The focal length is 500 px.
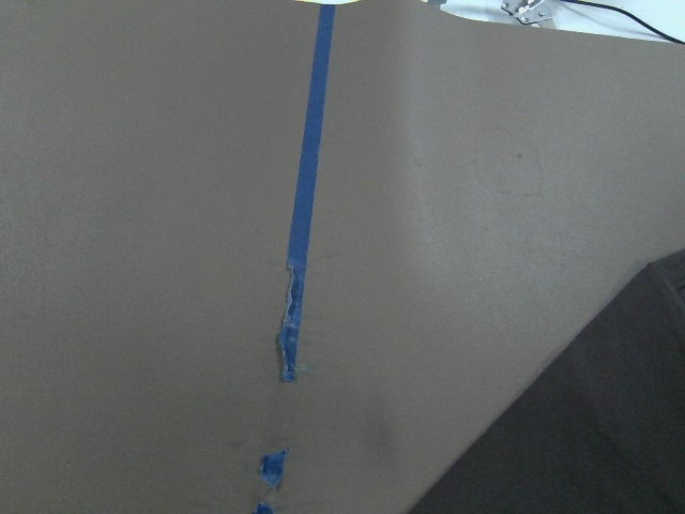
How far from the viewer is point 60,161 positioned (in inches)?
10.46

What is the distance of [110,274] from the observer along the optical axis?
23.7 centimetres

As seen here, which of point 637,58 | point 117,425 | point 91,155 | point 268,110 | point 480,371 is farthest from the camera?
point 637,58

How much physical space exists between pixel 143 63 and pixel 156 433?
219 mm

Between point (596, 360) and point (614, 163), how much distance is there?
126mm

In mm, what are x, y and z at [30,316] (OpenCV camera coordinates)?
(-142, 26, 225)

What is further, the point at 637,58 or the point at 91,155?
the point at 637,58

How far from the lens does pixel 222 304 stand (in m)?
0.235

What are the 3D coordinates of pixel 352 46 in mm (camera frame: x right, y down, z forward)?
(6, -138, 322)

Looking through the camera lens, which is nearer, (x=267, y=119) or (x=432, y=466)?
(x=432, y=466)

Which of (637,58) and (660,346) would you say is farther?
(637,58)

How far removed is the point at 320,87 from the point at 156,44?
0.352 feet

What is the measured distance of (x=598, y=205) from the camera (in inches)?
10.96

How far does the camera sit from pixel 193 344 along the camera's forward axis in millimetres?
225

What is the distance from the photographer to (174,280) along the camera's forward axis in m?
0.239

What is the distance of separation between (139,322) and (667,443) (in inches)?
9.56

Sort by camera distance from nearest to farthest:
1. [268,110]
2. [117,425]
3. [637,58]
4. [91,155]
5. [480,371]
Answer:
[117,425]
[480,371]
[91,155]
[268,110]
[637,58]

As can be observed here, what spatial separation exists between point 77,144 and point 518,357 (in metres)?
0.255

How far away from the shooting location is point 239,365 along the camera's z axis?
0.727 feet

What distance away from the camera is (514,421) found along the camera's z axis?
0.219 m

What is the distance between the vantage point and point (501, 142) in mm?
294

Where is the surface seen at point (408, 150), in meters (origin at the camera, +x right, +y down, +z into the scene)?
(0.038, -0.063, 0.286)

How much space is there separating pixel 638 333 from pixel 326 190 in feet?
0.565
